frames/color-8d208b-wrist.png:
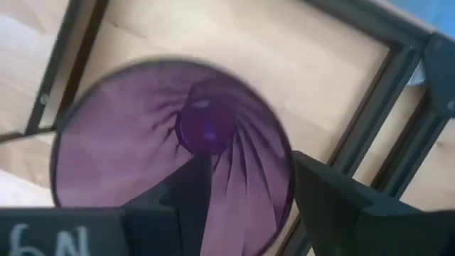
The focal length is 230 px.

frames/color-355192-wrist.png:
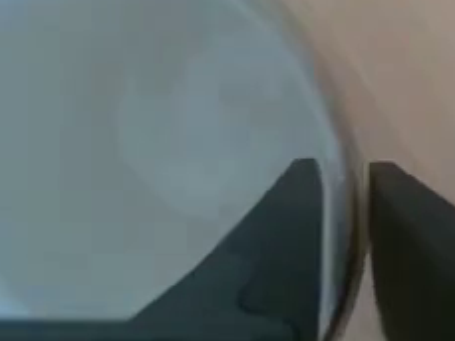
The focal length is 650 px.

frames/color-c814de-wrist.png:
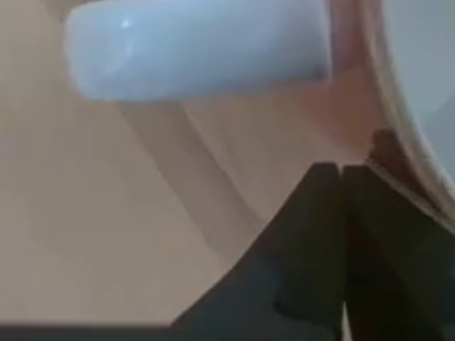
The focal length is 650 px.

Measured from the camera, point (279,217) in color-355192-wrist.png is 85 mm away.
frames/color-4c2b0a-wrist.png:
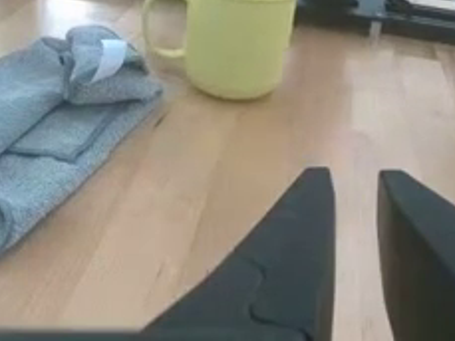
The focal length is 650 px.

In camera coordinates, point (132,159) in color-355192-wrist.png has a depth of 136 mm.
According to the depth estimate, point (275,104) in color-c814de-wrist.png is 202 mm from the camera.
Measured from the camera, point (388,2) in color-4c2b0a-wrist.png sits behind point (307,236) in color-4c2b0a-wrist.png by 625 mm.
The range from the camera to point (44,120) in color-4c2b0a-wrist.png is 431 mm.
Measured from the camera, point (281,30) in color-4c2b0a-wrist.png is 500 mm away.
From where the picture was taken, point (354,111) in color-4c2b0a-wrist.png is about 530 mm away.
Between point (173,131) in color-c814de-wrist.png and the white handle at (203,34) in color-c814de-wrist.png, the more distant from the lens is point (173,131) in color-c814de-wrist.png.
